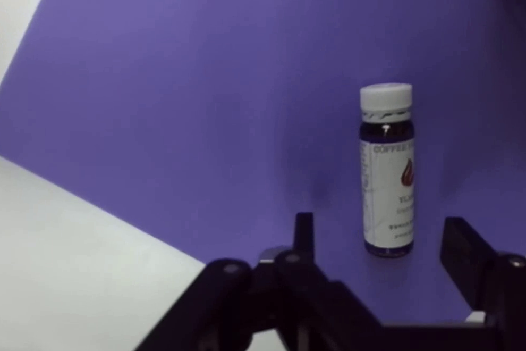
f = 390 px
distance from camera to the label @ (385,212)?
About 181 mm.
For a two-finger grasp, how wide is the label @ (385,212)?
Looks like 23 mm.
